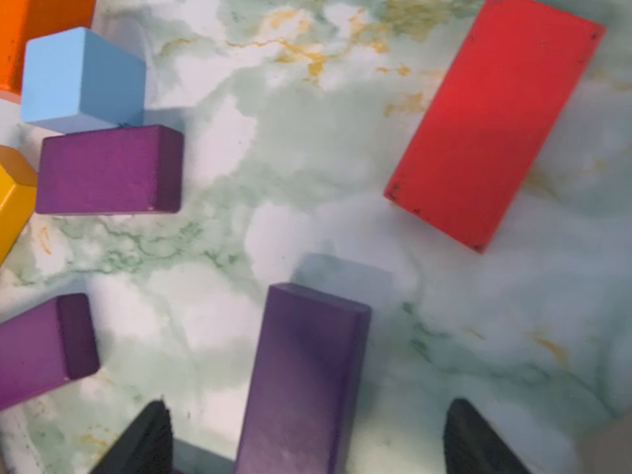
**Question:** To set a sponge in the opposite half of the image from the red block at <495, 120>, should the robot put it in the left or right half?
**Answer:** left

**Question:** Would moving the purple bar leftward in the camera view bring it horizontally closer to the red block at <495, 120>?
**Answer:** no

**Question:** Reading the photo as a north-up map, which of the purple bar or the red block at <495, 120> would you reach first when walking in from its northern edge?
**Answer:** the red block

